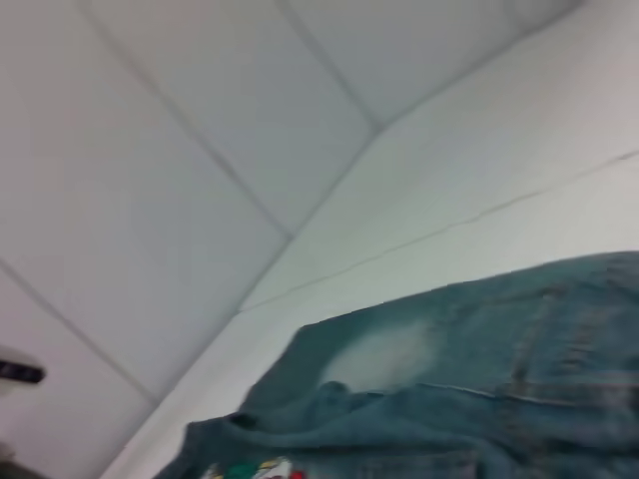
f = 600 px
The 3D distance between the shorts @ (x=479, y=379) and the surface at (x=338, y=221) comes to 25.3 inches.
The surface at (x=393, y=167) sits 41.2 inches from the camera.
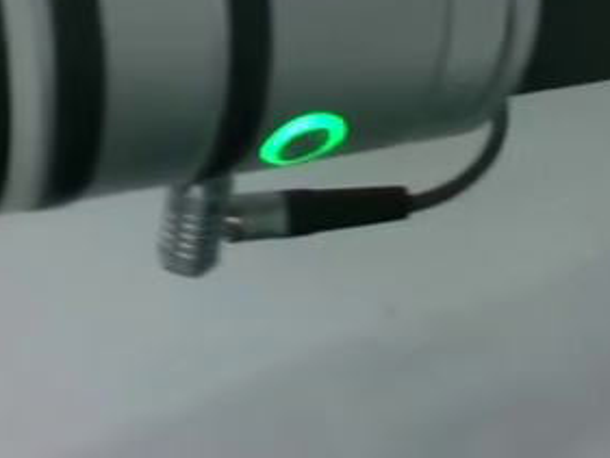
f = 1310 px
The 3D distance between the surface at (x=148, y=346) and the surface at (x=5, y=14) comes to 8.8 inches.
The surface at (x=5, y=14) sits 6.6 inches from the camera.
